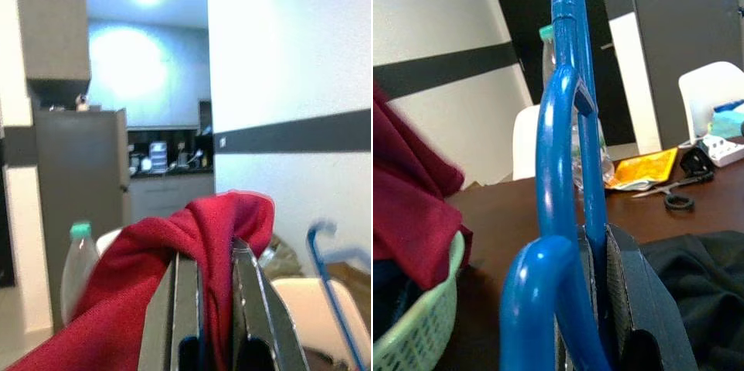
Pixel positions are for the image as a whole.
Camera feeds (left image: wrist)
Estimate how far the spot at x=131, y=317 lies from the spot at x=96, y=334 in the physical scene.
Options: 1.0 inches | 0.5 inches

0.5 inches

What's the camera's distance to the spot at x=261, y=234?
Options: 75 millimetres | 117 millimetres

117 millimetres

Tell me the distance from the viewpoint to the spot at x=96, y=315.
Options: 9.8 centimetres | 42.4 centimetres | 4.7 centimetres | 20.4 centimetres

9.8 centimetres

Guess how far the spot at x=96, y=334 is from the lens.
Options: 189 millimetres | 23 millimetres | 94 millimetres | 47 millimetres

94 millimetres

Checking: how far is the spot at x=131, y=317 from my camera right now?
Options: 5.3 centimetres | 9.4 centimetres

9.4 centimetres

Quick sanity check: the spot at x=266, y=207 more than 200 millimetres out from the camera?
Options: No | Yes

No

